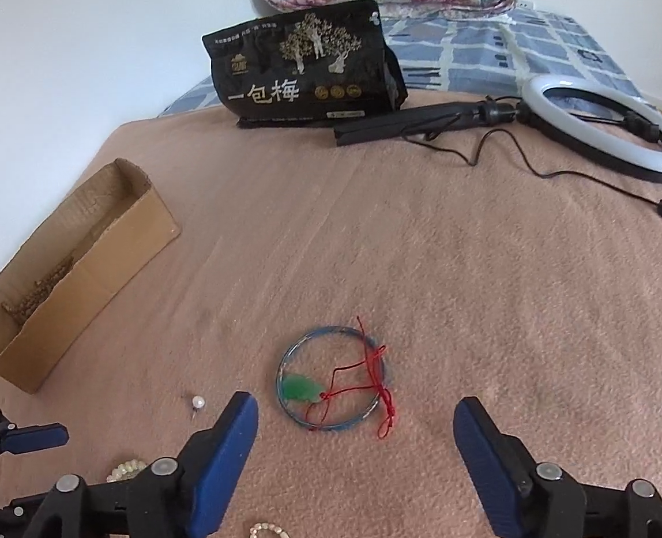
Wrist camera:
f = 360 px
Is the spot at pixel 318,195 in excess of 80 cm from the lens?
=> no
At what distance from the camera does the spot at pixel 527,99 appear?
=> The depth is 35.2 cm.
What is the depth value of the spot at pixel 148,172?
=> Roughly 46.5 cm from the viewpoint.
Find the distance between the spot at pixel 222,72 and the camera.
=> 40.4 cm, roughly.
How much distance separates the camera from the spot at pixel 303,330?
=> The spot at pixel 303,330 sits about 24.2 cm away.
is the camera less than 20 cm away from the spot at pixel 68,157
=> no
